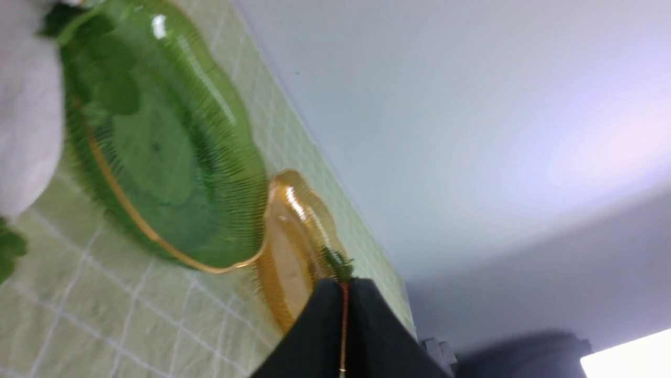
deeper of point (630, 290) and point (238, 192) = Point (630, 290).
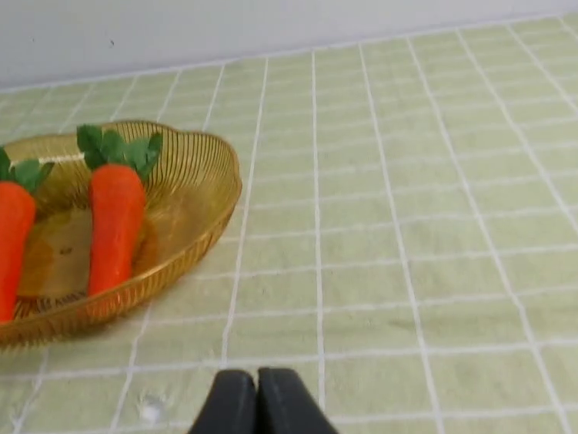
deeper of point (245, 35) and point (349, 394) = Point (245, 35).
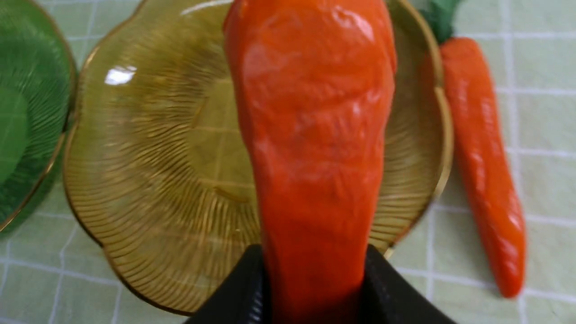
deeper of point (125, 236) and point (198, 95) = Point (198, 95).
